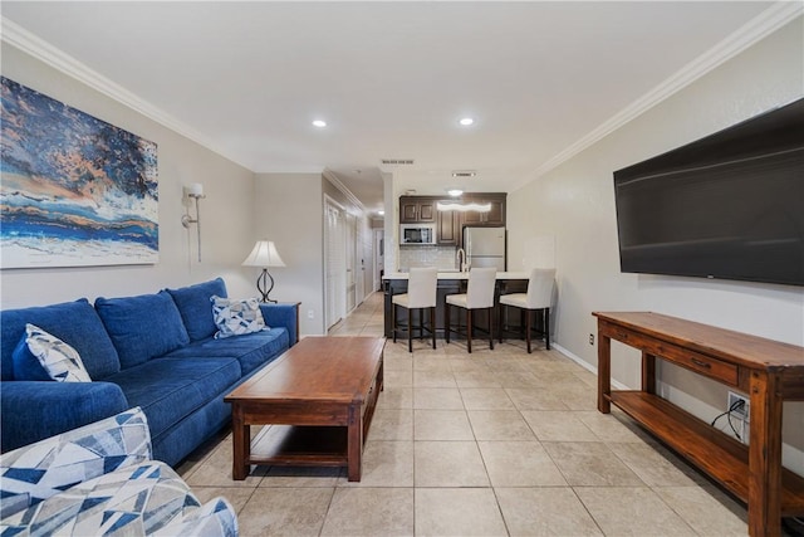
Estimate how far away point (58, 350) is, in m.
1.593
